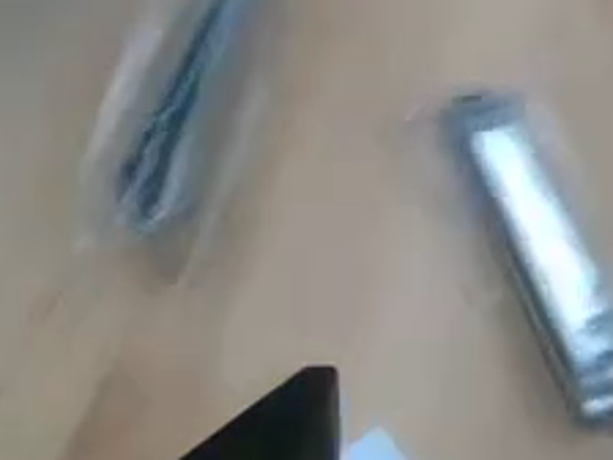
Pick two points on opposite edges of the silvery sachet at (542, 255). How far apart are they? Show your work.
True size ≈ 1.7 cm
Edges: (513, 269), (583, 237)
Apparent size = √((583 − 513)² + (269 − 237)²) = 77 px
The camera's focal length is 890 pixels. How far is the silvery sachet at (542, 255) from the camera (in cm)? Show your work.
Distance from the camera = focal length × true size / apparent size = 890 × 1.7 / 77 = 19.6 cm
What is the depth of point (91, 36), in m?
0.193
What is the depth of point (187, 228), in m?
0.179
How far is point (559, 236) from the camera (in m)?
0.188
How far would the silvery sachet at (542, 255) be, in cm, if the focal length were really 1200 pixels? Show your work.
Distance from the camera = focal length × true size / apparent size = 1200 × 1.7 / 77 = 26.5 cm
